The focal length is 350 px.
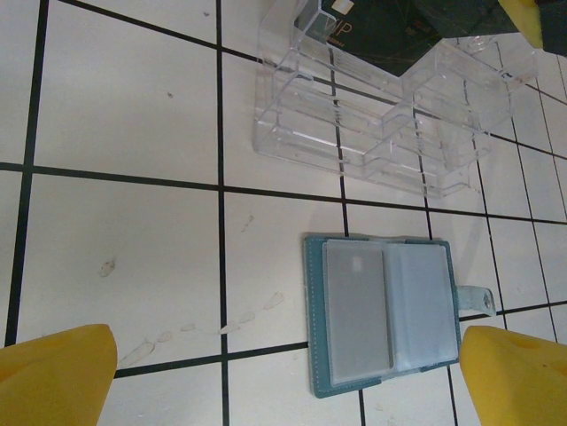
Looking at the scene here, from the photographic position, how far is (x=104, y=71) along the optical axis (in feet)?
0.65

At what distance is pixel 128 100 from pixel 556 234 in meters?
0.52

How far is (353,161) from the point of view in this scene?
283mm

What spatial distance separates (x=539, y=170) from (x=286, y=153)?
0.40 metres

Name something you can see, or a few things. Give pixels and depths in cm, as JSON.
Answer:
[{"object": "grey credit card", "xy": [356, 306], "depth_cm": 24.5}]

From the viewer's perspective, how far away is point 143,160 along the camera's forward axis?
0.20m

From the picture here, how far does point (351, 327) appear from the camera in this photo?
0.24 meters

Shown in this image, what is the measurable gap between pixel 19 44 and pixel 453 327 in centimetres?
35.3

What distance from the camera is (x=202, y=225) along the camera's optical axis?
0.21 metres

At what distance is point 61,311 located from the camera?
0.16m

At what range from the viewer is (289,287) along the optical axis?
23.0 cm

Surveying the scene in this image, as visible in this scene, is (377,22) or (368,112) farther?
(368,112)

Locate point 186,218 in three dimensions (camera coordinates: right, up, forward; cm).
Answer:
(-5.6, -0.2, 20.4)

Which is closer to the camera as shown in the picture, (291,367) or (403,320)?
(291,367)

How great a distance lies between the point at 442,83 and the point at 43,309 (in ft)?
1.32

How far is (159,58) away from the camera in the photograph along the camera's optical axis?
215 mm

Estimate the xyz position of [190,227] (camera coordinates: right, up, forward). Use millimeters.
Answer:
(-53, -7, 204)

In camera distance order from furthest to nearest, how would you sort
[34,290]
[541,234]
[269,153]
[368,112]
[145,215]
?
[541,234] → [368,112] → [269,153] → [145,215] → [34,290]
